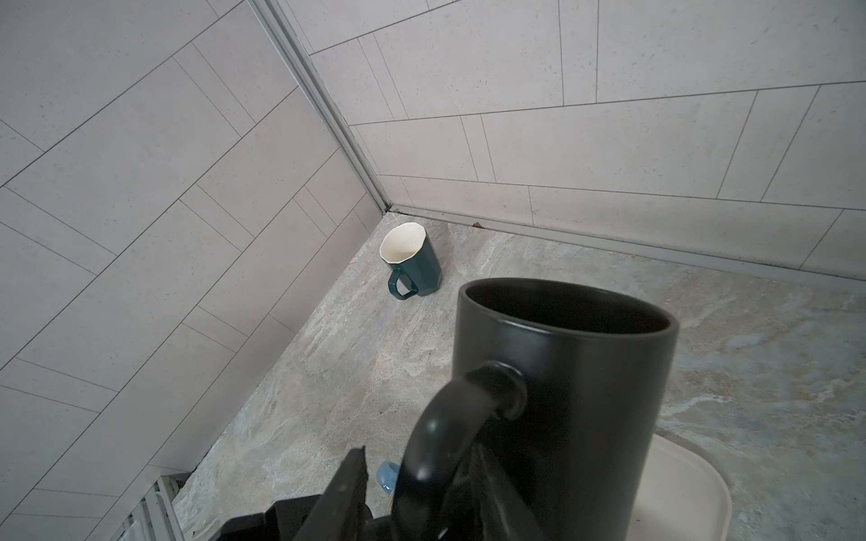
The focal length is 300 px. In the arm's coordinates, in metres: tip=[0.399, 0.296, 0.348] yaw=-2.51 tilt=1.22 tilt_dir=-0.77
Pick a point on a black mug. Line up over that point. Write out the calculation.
Black mug: pixel (555, 389)
Where the gripper would land: (540, 538)
Error right in the picture ≈ 0.046 m
Error up in the picture ≈ 0.014 m
Picture right, in the arm's axes = (cos(yaw), sin(yaw)) = (cos(-2.51), sin(-2.51)) = (-0.807, -0.590)
Picture up, in the arm's axes = (-sin(yaw), cos(yaw)) = (0.590, -0.807)
Move = error right × picture right + error up × picture up = 0.046 × (-0.807, -0.590) + 0.014 × (0.590, -0.807) = (-0.029, -0.038) m
Target = tip + move = (0.399, 0.296) + (-0.029, -0.038) = (0.370, 0.258) m
Distance to move = √((-0.029)² + (-0.038)²) = 0.048 m
Lined up already (within 0.02 m)? 0.048 ≥ 0.02, so no
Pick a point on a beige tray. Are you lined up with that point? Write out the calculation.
Beige tray: pixel (684, 508)
Where the gripper would land: (540, 538)
Error right in the picture ≈ 0.139 m
Error up in the picture ≈ 0.017 m
Picture right, in the arm's axes = (cos(yaw), sin(yaw)) = (cos(-2.51), sin(-2.51)) = (-0.807, -0.590)
Picture up, in the arm's axes = (-sin(yaw), cos(yaw)) = (0.590, -0.807)
Move = error right × picture right + error up × picture up = 0.139 × (-0.807, -0.590) + 0.017 × (0.590, -0.807) = (-0.102, -0.096) m
Target = tip + move = (0.399, 0.296) + (-0.102, -0.096) = (0.297, 0.200) m
Distance to move = √((-0.102)² + (-0.096)²) = 0.140 m
Lined up (within 0.02 m)? 0.140 ≥ 0.02, so no
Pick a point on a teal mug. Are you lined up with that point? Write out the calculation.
Teal mug: pixel (416, 258)
Where the gripper would land: (540, 538)
Error right in the picture ≈ -0.091 m
Error up in the picture ≈ 0.328 m
Picture right, in the arm's axes = (cos(yaw), sin(yaw)) = (cos(-2.51), sin(-2.51)) = (-0.807, -0.590)
Picture up, in the arm's axes = (-sin(yaw), cos(yaw)) = (0.590, -0.807)
Move = error right × picture right + error up × picture up = -0.091 × (-0.807, -0.590) + 0.328 × (0.590, -0.807) = (0.267, -0.211) m
Target = tip + move = (0.399, 0.296) + (0.267, -0.211) = (0.666, 0.085) m
Distance to move = √(0.267² + (-0.211)²) = 0.340 m
Lined up (within 0.02 m)? 0.340 ≥ 0.02, so no
